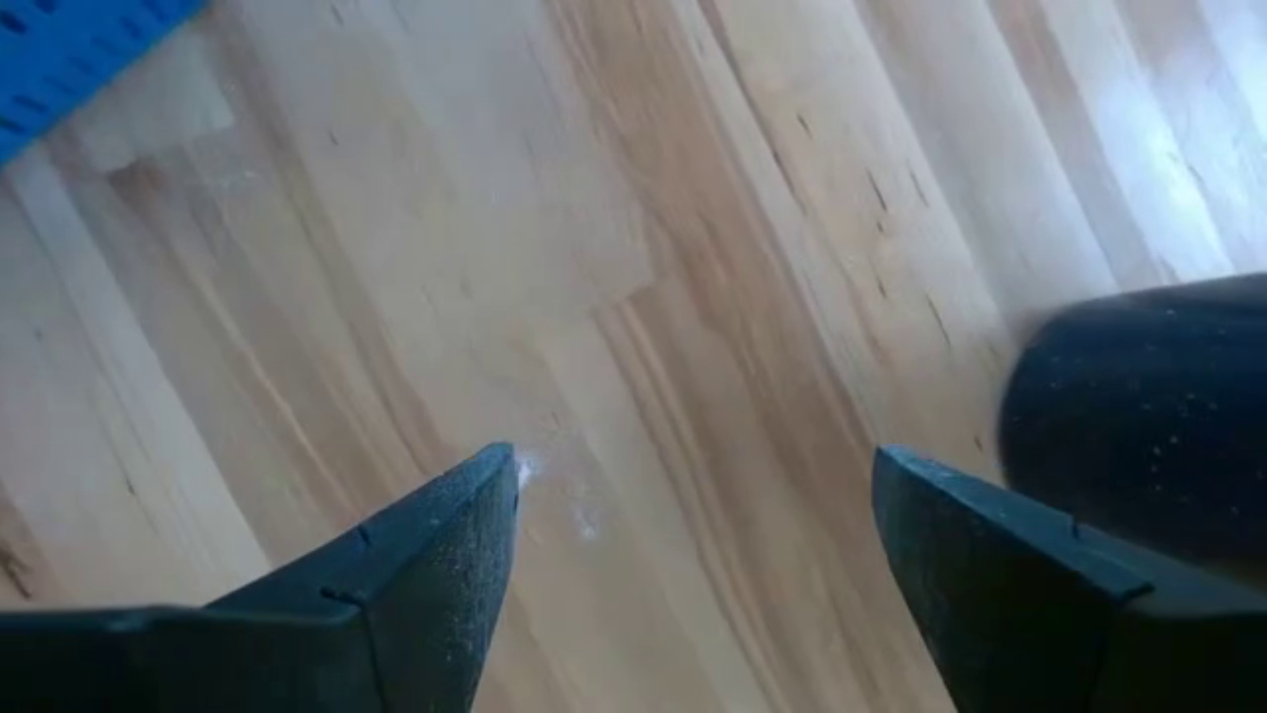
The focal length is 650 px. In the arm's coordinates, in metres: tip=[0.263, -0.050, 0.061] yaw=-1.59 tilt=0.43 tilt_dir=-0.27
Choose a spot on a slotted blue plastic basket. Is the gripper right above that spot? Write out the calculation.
Slotted blue plastic basket: at (72, 40)
Where the gripper would land: (652, 440)
Offset right in the picture ≈ -0.138 m
Offset up in the picture ≈ 0.092 m
Picture right, in the arm's axes = (cos(yaw), sin(yaw)) = (cos(-1.59), sin(-1.59)) = (-0.019, -1.000)
Picture up, in the arm's axes = (-sin(yaw), cos(yaw)) = (1.000, -0.019)
Move = offset right × picture right + offset up × picture up = -0.138 × (-0.019, -1.000) + 0.092 × (1.000, -0.019) = (0.095, 0.136) m
Goal = tip + move = (0.263, -0.050) + (0.095, 0.136) = (0.358, 0.086) m
Length of the move = √(0.095² + 0.136²) = 0.166 m
Lined up (within 0.02 m)? 0.166 ≥ 0.02, so no
